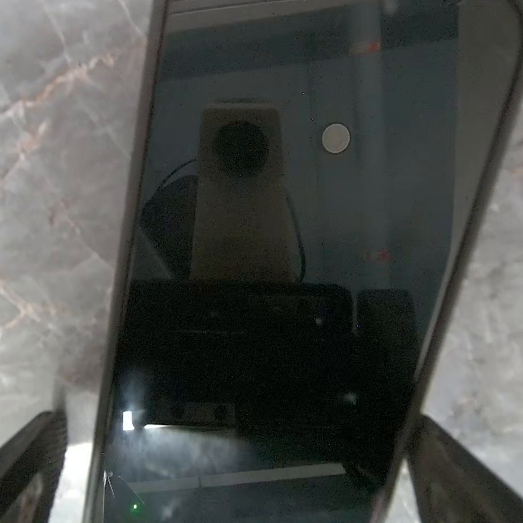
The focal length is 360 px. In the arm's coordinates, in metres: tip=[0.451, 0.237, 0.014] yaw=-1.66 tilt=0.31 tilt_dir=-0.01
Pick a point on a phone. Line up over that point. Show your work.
Phone: pixel (340, 94)
Going straight down, the gripper lands at: (230, 430)
Offset right in the image ~ 0.025 m
Offset up in the image ~ 0.080 m
Image right, in the arm's axes = (cos(yaw), sin(yaw)) = (cos(-1.66), sin(-1.66)) = (-0.089, -0.996)
Image up, in the arm's axes = (-sin(yaw), cos(yaw)) = (0.996, -0.089)
Move = offset right * image right + offset up * image up = 0.025 * (-0.089, -0.996) + 0.080 * (0.996, -0.089) = (0.077, -0.032) m
Goal = tip + move = (0.451, 0.237) + (0.077, -0.032) = (0.528, 0.205) m
Length of the move = sqrt(0.077**2 + (-0.032)**2) = 0.083 m
Lined up before the move (within 0.02 m)? 0.083 >= 0.02, so no
